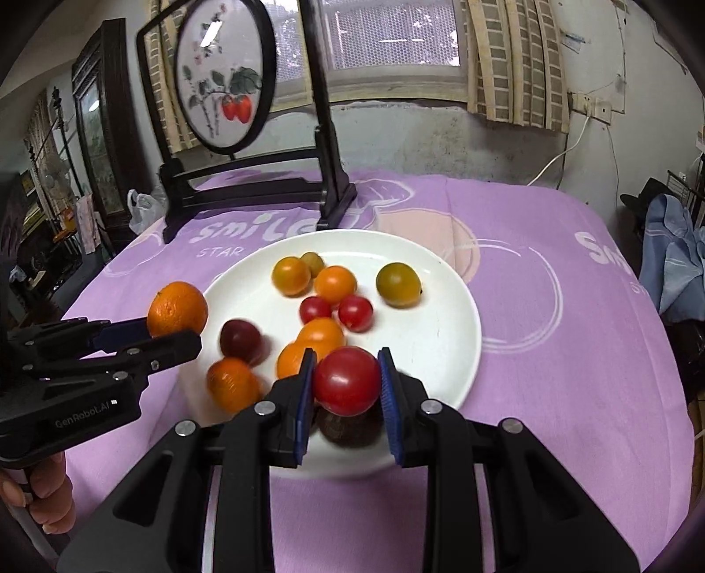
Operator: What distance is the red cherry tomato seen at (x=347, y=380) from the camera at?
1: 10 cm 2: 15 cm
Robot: 1
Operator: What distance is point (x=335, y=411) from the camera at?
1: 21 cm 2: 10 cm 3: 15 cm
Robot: 2
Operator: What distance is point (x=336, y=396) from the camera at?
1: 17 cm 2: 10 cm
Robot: 2
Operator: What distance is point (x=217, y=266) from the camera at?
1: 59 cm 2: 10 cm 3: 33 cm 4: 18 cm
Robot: 3
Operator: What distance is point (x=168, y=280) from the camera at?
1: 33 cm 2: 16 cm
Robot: 1
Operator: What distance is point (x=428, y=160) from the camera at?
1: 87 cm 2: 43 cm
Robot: 1
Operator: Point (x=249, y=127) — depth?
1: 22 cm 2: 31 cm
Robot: 2
